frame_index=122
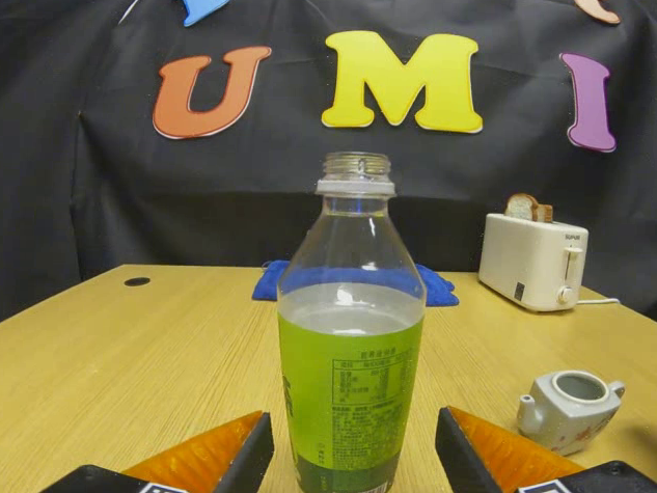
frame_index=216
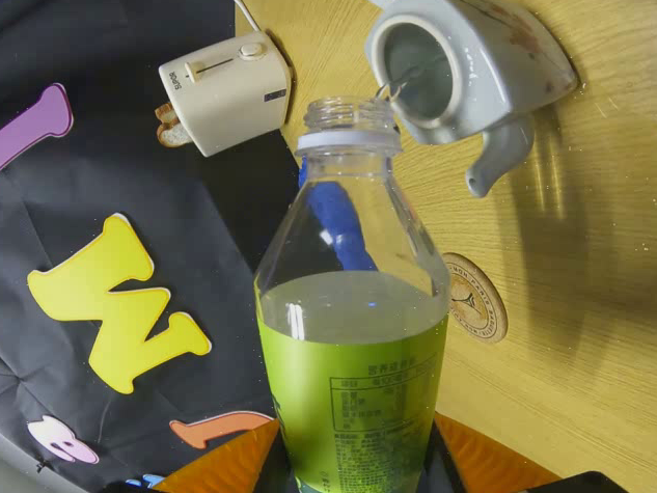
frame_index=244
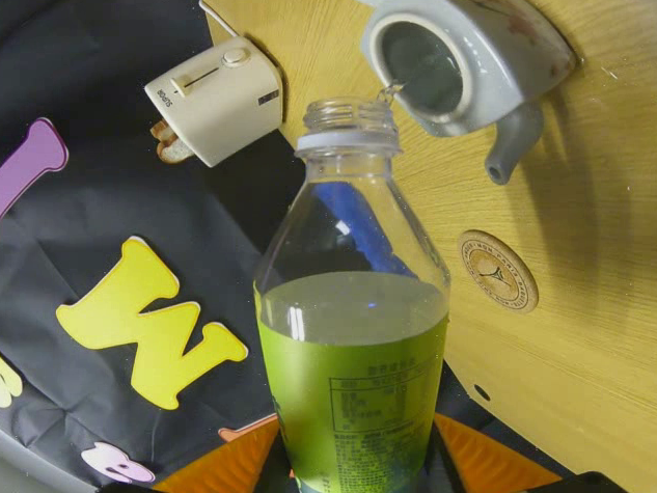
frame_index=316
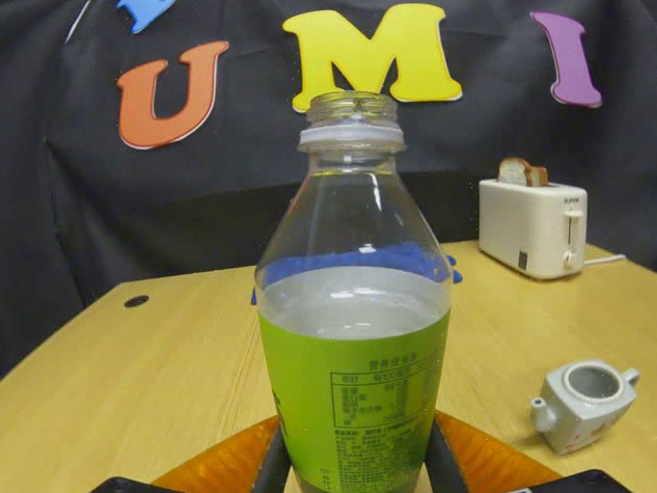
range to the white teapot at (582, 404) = 4.8 inches
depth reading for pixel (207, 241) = 25.9 inches
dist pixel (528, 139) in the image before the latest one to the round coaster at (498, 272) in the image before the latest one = 9.6 inches
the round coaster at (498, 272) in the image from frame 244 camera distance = 12.5 inches
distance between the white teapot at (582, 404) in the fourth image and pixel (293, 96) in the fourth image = 25.9 inches
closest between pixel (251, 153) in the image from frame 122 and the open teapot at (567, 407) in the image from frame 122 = the open teapot at (567, 407) in the image from frame 122
